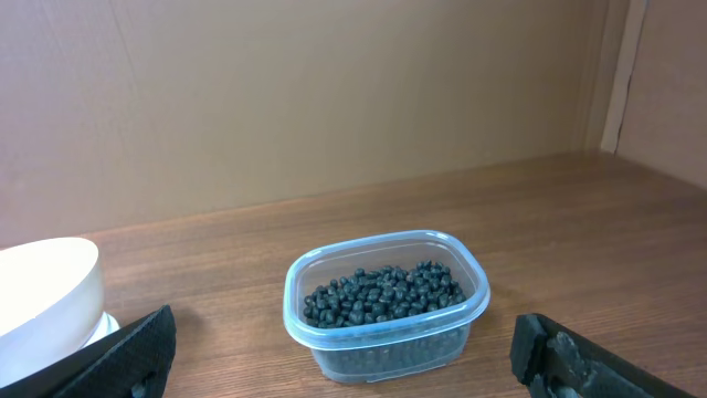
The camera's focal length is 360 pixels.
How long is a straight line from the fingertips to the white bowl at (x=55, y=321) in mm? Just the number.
292

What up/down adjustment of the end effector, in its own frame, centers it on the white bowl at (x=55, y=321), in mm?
127 down

